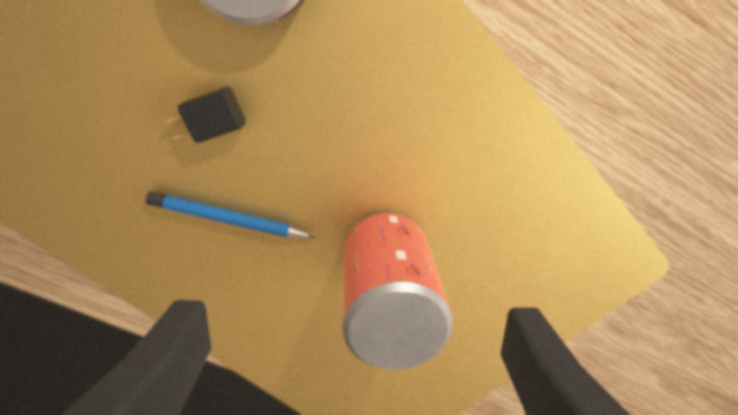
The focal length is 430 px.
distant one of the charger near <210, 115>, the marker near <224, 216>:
The marker.
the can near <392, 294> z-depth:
0.271 meters.
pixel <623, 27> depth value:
0.316 meters.
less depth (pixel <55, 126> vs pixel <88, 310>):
Pixel <55, 126>.
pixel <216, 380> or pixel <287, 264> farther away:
Pixel <216, 380>.
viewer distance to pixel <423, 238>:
0.356 meters.
